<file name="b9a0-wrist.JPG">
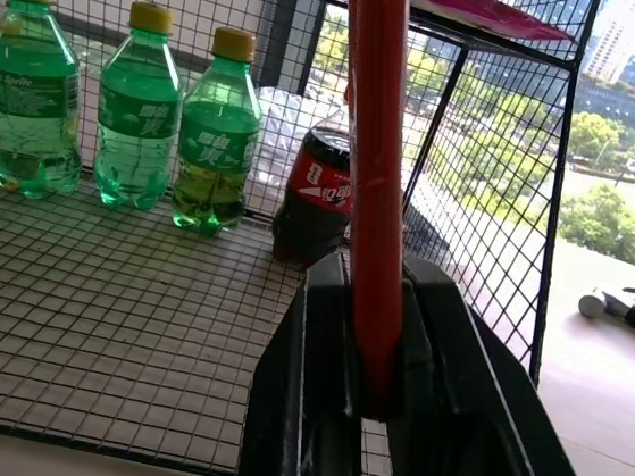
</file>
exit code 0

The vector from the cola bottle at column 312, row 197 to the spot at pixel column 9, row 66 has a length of 21.6 cm.
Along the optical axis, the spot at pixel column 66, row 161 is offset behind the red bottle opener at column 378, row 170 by 27.0 cm.
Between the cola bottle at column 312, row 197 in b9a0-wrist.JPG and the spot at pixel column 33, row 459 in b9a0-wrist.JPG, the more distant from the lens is the cola bottle at column 312, row 197 in b9a0-wrist.JPG.
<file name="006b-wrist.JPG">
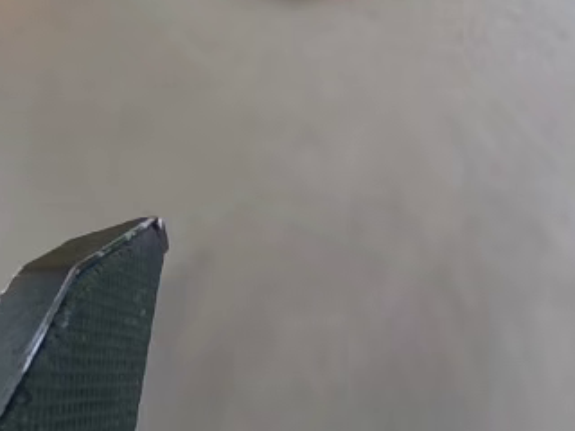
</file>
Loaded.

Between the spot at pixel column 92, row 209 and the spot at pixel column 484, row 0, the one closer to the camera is the spot at pixel column 92, row 209.
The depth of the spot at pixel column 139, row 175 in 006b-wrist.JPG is 14.3 cm.
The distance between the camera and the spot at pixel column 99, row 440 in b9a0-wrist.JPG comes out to 19.5 cm.
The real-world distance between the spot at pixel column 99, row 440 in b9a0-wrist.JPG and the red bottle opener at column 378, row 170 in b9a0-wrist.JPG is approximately 19.5 cm.
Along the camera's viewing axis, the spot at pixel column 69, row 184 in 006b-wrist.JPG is 14.2 cm out.
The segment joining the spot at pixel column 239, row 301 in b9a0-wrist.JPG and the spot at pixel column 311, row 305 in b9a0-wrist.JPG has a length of 24.5 cm.
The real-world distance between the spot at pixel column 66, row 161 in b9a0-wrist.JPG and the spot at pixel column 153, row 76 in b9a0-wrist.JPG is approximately 9.3 cm.
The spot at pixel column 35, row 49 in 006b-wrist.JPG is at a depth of 16.8 cm.
